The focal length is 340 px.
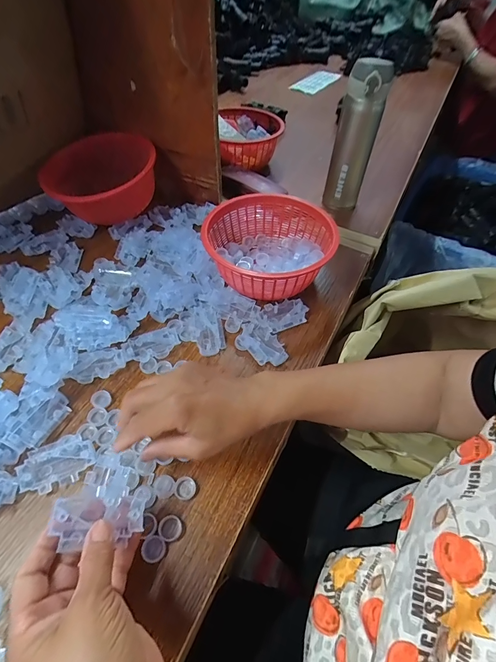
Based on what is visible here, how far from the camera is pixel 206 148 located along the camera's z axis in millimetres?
551

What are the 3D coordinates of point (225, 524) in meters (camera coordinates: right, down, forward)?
(-0.021, 0.180, 0.316)

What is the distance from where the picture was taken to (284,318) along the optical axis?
46.0 cm

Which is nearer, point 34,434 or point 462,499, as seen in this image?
point 462,499

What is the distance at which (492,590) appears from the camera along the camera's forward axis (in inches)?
7.55

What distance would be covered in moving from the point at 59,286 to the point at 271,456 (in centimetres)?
35.7

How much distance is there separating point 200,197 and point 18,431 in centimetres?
47.7

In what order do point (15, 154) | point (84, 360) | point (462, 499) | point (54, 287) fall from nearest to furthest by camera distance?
point (462, 499) < point (84, 360) < point (54, 287) < point (15, 154)

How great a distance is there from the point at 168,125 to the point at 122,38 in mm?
123

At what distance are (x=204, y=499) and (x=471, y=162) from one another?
5.565ft

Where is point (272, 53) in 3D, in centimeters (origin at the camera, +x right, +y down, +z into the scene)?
(10.4, -116.6, 143.0)

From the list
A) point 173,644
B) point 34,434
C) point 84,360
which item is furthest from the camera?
point 84,360

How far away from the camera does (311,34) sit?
1637mm

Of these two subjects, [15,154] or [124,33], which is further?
[15,154]

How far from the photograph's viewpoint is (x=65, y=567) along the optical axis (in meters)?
0.253

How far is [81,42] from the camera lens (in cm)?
52.4

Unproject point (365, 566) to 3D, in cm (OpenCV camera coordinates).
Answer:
(10.8, 21.6, 31.2)

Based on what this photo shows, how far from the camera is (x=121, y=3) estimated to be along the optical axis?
470 millimetres

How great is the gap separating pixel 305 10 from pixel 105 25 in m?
1.801

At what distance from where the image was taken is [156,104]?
544 millimetres

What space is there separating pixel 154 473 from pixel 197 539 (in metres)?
0.074

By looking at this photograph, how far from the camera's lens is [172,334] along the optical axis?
1.458 feet
